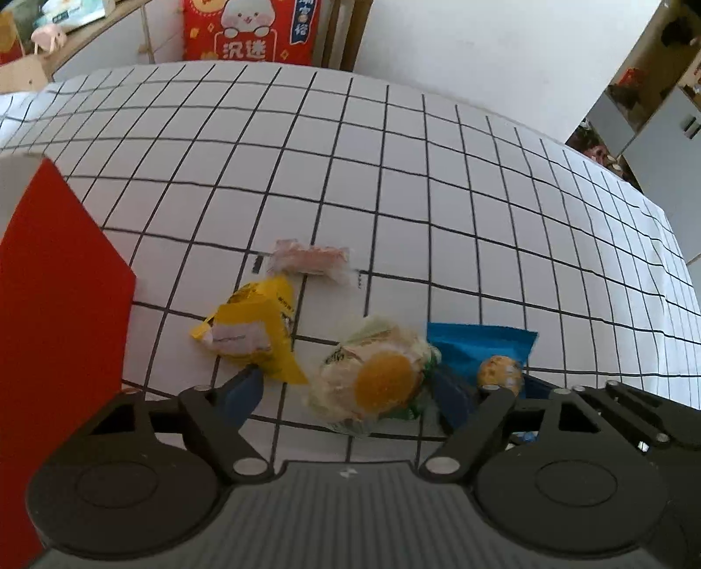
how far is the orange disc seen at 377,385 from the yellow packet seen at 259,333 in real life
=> 5.7 centimetres
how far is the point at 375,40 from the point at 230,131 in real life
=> 76.6 centimetres
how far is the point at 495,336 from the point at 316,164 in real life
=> 16.8 centimetres
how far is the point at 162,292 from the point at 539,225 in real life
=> 29.0 centimetres
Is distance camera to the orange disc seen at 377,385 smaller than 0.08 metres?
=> nope
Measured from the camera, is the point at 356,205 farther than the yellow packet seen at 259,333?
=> yep
